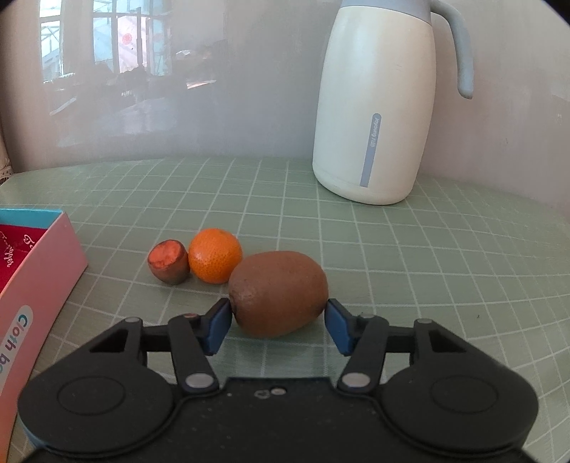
How far into the scene is the point at (304, 268), counting from the camera?
a: 27 centimeters
b: 4 centimeters
c: 8 centimeters
d: 15 centimeters
d

Find how much deeper the reddish-brown cut fruit seen at (167, 262) is than the brown kiwi seen at (279, 292) in this image.
a: 3 centimeters
b: 2 centimeters
a

Who is nearer to the camera, the grey-blue handle seen at (465, 56) or the point at (476, 190)?
a: the grey-blue handle seen at (465, 56)
b: the point at (476, 190)
a

Nearer to camera: the point at (232, 261), or the point at (180, 189)?
a: the point at (180, 189)
b: the point at (232, 261)
b

I want to know how far the point at (133, 107) is from the camera.
a: 13 centimeters
b: 34 centimeters
c: 8 centimeters
d: 21 centimeters
b

Estimate how far the brown kiwi seen at (279, 292) lies from the reddish-brown cut fruit seen at (167, 262) in the physical scene.
a: 14 centimeters
b: 8 centimeters
b

